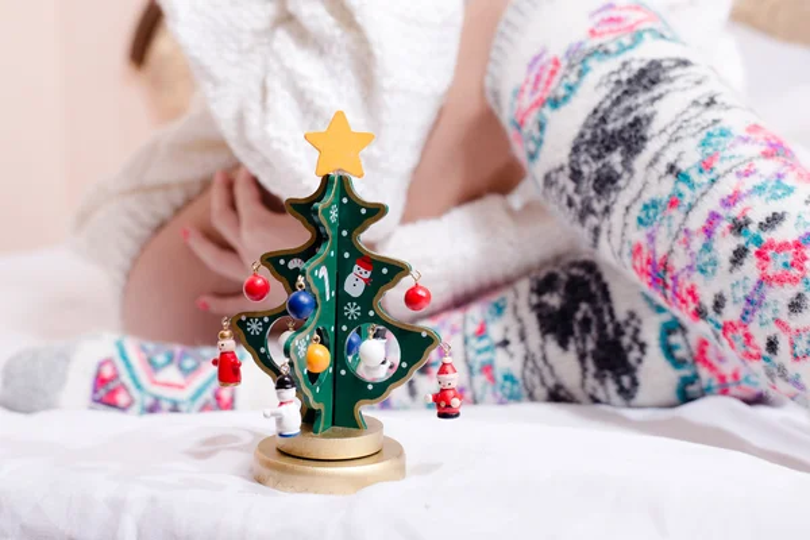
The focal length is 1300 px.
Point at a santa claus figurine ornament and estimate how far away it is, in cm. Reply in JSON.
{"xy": [447, 389], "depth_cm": 59.7}
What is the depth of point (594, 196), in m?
0.745
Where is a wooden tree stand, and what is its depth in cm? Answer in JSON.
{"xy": [330, 461], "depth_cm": 57.9}
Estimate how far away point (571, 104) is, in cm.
76.9
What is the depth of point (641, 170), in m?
0.714
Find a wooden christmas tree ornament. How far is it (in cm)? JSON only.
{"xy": [332, 334], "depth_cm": 59.9}
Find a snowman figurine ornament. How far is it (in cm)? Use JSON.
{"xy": [285, 405], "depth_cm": 57.3}
